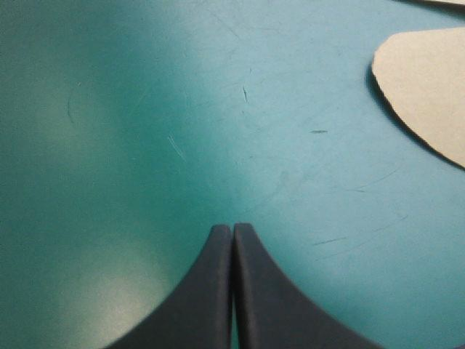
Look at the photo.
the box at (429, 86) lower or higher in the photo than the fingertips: Higher
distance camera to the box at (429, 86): 20.1cm
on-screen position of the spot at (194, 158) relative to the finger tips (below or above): Above
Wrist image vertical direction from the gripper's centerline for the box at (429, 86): Up
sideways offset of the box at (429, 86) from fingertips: 11.0cm right
